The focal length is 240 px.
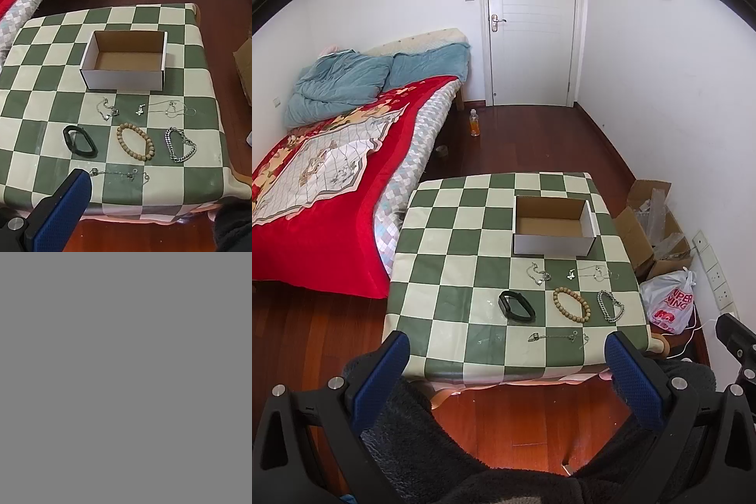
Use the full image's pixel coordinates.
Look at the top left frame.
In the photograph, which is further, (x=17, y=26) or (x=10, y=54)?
(x=17, y=26)

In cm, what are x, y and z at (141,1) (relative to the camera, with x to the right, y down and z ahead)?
(6.0, -75.5, 135.3)

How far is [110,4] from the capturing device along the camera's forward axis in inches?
54.17

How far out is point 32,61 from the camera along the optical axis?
2.040 feet

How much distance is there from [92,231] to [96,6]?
123.8 centimetres

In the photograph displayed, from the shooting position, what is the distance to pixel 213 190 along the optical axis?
41.3 cm

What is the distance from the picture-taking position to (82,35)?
0.64 meters

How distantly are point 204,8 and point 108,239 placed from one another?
1298 mm

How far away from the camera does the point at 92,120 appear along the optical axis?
1.683ft

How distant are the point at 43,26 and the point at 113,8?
0.23 m

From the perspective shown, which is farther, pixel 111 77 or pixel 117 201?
pixel 111 77

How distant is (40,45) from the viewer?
646 millimetres

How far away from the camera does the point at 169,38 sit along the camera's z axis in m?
0.59

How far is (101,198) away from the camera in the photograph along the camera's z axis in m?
0.44

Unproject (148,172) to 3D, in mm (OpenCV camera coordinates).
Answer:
(41, 86, 447)

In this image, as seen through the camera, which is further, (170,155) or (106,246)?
(106,246)

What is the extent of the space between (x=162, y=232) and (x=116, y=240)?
0.16 metres

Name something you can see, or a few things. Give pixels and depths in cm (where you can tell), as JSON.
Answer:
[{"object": "black band", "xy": [80, 141]}, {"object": "wooden bead bracelet", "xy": [135, 135]}, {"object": "empty white cardboard box", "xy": [125, 61], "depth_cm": 57.1}, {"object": "silver chain bracelet", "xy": [180, 144]}, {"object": "green checked table", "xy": [37, 86], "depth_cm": 57.9}]
